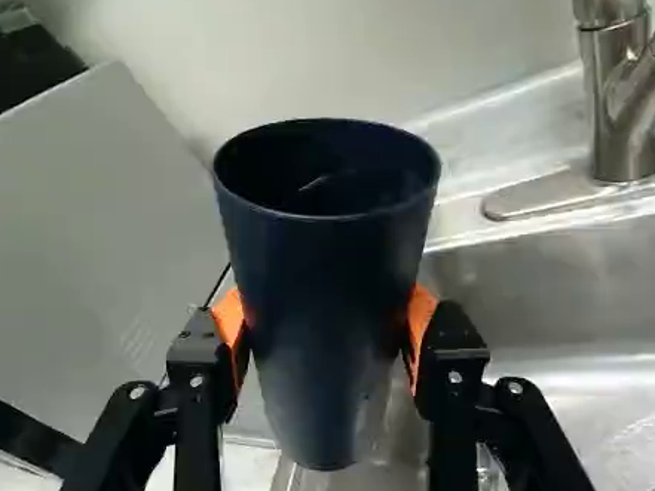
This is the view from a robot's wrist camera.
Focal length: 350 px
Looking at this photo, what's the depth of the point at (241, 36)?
around 0.433 m

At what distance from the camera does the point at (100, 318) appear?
around 0.357 m

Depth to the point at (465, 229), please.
around 0.402 m

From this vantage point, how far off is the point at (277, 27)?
around 0.418 m

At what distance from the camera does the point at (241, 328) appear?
around 0.152 m

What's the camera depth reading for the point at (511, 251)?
around 0.376 m

